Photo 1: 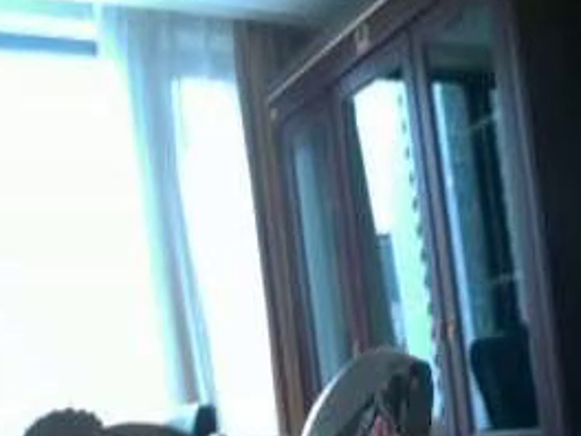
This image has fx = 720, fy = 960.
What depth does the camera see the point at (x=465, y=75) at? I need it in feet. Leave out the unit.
8.0
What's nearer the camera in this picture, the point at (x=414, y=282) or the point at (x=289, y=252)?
point at (x=414, y=282)
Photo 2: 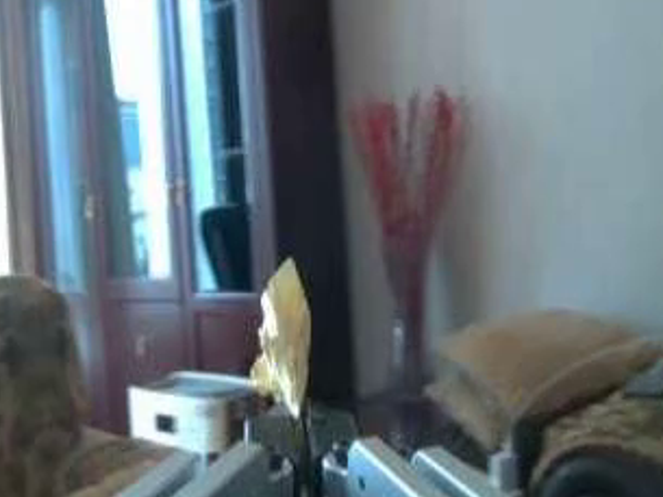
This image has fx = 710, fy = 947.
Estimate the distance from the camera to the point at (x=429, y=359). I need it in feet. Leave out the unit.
7.6
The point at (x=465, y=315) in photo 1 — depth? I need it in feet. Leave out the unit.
8.0
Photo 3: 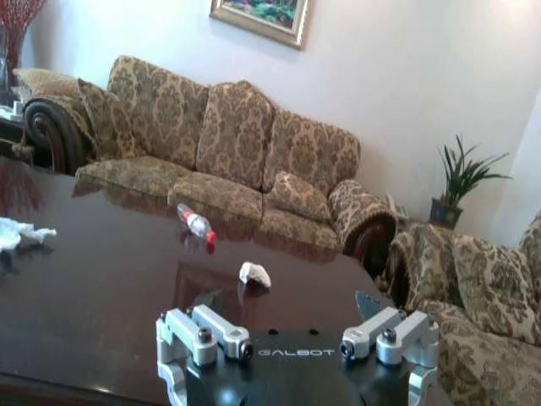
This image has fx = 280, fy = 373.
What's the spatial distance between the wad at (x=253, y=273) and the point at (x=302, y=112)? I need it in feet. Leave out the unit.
6.0
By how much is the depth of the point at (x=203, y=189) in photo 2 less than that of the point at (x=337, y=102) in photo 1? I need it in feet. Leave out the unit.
1.8
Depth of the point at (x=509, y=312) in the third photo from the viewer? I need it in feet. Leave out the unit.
4.1
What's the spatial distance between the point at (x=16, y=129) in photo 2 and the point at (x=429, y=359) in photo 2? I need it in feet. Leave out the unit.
7.4
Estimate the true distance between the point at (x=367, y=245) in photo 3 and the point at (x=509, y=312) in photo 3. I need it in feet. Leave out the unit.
2.3
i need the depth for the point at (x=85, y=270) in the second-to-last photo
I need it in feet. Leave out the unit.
9.8
